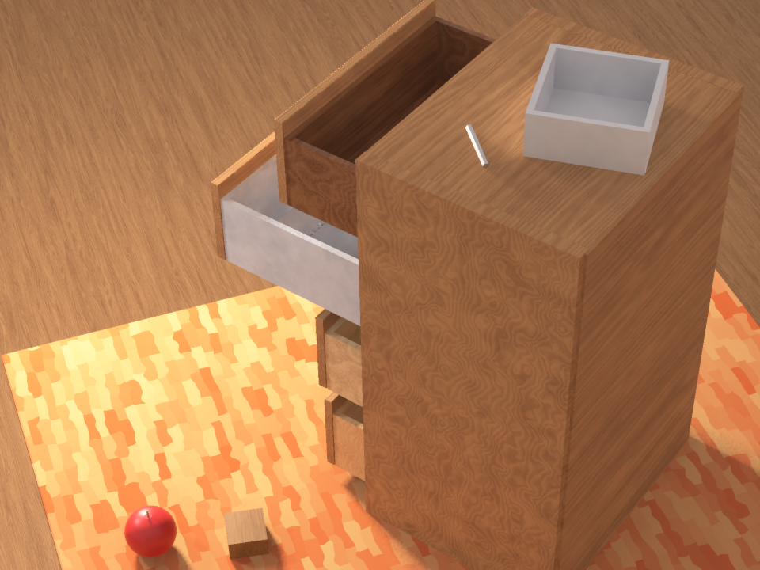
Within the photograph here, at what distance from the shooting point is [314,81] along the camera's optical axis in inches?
174.25

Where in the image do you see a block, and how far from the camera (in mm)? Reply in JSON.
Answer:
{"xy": [246, 533], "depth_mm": 2216}

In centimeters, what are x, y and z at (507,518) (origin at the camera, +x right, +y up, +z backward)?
(15.5, -28.5, -209.6)

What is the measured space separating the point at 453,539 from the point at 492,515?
0.102 metres

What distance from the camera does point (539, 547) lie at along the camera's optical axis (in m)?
2.089

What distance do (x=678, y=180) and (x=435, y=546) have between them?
613mm

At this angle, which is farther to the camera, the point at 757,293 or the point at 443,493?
the point at 757,293

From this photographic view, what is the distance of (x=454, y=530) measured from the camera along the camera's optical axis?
217.8 cm

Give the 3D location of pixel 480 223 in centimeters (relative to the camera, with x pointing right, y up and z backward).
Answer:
(10.6, 6.5, -181.9)

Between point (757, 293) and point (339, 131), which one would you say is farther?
point (757, 293)

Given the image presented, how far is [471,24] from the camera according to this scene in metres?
4.609

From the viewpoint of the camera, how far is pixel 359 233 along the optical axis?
195.2cm

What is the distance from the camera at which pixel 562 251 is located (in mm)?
1767

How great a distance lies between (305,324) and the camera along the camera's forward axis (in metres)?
2.545

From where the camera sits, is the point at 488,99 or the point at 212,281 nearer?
the point at 488,99

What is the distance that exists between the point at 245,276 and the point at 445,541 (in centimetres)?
174.9

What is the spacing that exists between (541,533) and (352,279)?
0.381 metres

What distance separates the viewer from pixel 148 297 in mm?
3830

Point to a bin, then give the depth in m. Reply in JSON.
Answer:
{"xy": [597, 99], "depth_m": 1.954}
